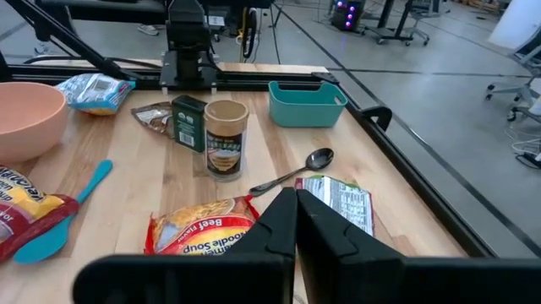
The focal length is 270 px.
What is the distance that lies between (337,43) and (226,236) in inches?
179.62

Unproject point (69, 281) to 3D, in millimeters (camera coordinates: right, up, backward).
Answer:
(-206, -132, -280)

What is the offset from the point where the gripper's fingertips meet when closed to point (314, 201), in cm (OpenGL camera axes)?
(0.4, 0.3, 1.9)

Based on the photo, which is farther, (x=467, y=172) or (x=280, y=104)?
(x=467, y=172)

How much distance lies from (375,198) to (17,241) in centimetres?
45.9

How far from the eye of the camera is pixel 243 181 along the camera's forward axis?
1.404 feet

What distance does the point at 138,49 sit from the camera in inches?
113.62

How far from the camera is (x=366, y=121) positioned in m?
0.598

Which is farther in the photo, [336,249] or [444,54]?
[444,54]

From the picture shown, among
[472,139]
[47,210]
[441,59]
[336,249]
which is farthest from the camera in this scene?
[441,59]

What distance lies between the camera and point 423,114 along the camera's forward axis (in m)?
2.766

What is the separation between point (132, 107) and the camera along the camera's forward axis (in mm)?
548

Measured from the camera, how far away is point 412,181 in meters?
0.468

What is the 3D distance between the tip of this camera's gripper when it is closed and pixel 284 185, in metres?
0.324

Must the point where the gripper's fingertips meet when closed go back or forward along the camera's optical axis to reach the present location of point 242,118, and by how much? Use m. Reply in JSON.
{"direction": "forward", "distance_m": 0.251}

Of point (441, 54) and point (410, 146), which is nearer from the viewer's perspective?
point (410, 146)

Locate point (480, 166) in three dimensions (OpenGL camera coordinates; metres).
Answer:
(1.643, -0.109, -2.134)

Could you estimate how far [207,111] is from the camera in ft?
1.216

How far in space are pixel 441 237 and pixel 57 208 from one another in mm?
501

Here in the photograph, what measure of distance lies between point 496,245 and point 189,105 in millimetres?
1868

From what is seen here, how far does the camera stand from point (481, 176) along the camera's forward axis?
6.673ft

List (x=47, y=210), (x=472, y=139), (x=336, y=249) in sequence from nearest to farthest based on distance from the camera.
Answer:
(x=336, y=249)
(x=47, y=210)
(x=472, y=139)

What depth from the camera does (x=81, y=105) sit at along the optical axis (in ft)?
1.545

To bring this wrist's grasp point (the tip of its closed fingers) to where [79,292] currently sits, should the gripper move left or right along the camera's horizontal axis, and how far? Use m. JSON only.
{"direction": "left", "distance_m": 0.035}

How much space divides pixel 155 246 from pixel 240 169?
0.167 metres

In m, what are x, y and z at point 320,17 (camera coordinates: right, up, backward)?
(0.995, 2.695, -5.440)

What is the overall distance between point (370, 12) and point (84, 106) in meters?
5.997
